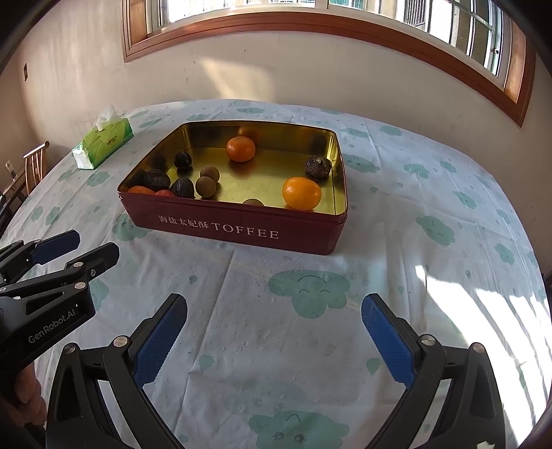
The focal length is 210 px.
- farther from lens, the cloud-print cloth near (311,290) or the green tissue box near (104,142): green tissue box
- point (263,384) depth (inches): 4.9
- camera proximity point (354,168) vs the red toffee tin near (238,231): red toffee tin near (238,231)
